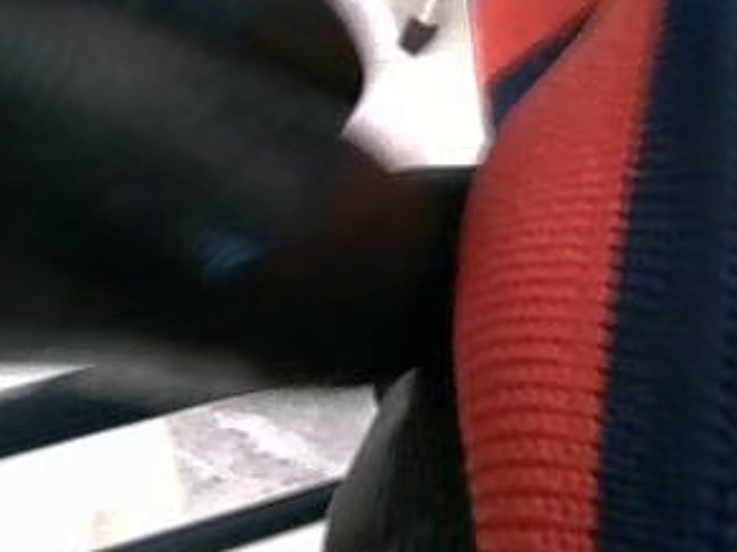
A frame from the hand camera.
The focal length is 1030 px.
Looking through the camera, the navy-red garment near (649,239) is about 58 millimeters away.
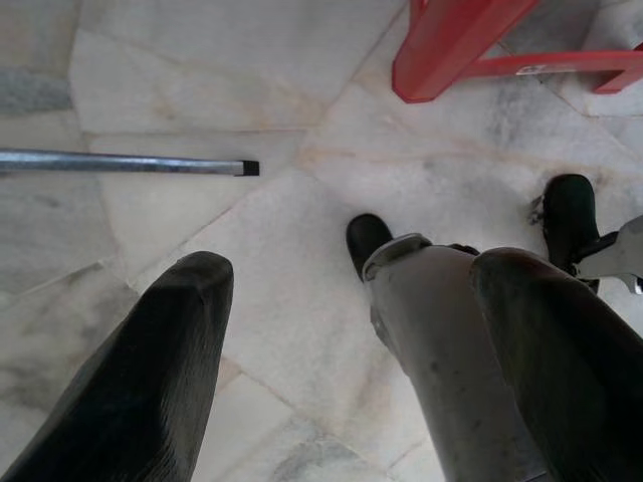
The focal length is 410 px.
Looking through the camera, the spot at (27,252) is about 620 millimeters away.
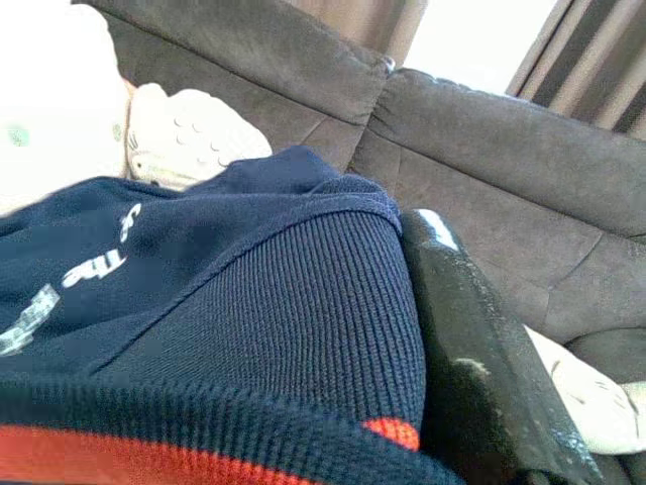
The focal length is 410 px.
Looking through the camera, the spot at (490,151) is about 911 millimeters away.
